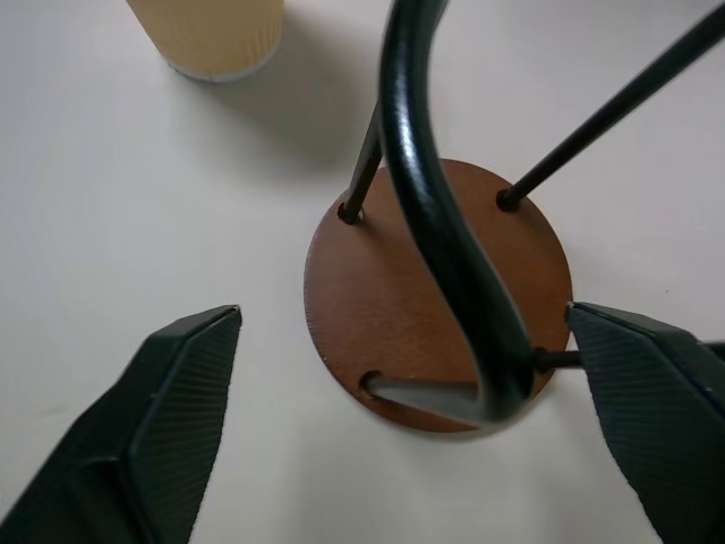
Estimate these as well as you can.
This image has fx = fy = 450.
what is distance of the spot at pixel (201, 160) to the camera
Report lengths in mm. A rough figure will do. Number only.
173
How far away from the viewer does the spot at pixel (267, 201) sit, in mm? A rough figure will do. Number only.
172
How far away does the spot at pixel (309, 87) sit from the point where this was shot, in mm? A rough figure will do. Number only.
185
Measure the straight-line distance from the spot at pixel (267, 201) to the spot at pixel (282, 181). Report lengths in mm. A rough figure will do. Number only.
10
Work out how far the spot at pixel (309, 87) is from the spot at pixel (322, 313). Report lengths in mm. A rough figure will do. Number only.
94
